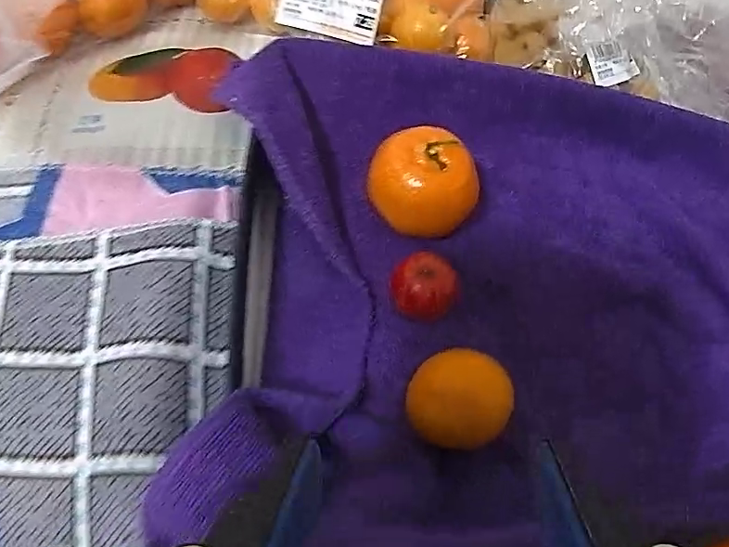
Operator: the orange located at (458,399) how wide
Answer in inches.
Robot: Approximately 1.4 inches.
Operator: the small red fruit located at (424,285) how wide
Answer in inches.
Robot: Approximately 1.0 inches.
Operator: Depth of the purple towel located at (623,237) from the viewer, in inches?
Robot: I'd estimate 10.3 inches.
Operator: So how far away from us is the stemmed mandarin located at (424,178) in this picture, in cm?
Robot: I'd estimate 20.3 centimeters.
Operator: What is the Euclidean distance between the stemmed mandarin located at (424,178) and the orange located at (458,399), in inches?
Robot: Close to 3.2 inches.
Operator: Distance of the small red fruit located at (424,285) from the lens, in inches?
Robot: I'd say 7.9 inches.
